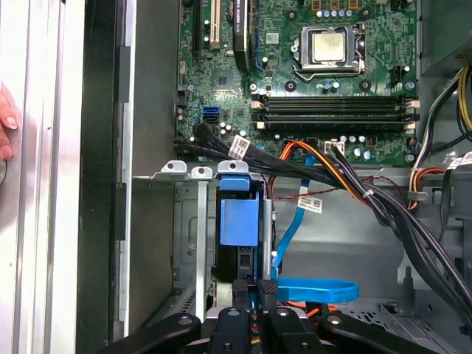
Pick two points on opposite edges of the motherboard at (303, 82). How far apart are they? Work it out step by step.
Actual size ~ 24.7 cm
Endpoints: (178, 82), (416, 82)
Apparent size = 416 - 178 = 238 px
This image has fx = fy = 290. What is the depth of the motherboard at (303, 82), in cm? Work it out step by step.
Depth = focal length * actual size / apparent size = 290 * 24.7 / 238 = 30.1 cm
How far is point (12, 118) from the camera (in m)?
0.352
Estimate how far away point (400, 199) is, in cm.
29.8
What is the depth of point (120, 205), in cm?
16.2
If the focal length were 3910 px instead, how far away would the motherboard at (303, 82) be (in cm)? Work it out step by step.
Depth = focal length * actual size / apparent size = 3910 * 24.7 / 238 = 405.8 cm
